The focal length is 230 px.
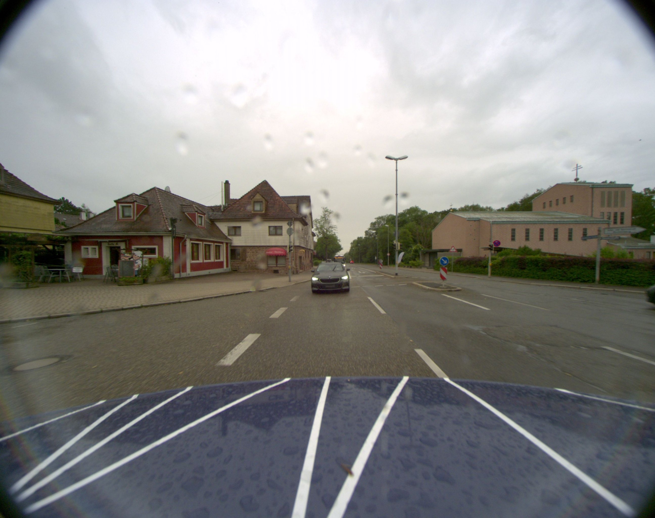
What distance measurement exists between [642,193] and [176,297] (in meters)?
85.2

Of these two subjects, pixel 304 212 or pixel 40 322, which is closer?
pixel 40 322

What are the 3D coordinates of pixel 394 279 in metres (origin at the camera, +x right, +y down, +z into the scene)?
(5.34, 1.50, 18.78)

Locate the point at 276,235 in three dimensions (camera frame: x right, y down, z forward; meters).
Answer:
(-5.88, -2.94, 25.67)

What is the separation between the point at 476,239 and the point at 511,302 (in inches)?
1663

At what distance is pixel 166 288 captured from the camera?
1287 centimetres

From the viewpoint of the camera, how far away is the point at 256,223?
2541cm

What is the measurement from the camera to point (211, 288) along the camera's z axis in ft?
44.3

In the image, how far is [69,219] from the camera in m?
43.0

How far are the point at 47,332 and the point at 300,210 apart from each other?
2799cm

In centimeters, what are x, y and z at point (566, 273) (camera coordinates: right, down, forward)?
(1619, 80, 1569)

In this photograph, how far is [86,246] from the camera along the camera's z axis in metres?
16.2

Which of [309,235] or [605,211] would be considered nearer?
[309,235]

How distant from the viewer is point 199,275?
19764mm

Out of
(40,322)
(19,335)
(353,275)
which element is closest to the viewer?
(19,335)

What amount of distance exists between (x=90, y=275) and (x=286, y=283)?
13685mm

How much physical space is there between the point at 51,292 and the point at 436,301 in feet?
56.9

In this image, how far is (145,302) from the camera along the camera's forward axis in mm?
9571

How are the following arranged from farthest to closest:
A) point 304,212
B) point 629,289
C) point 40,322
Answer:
point 304,212, point 629,289, point 40,322

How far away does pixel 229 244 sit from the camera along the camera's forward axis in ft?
83.4

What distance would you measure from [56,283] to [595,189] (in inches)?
2965

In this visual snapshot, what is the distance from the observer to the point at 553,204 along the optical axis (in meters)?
51.2

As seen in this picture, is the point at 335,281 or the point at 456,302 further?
the point at 335,281
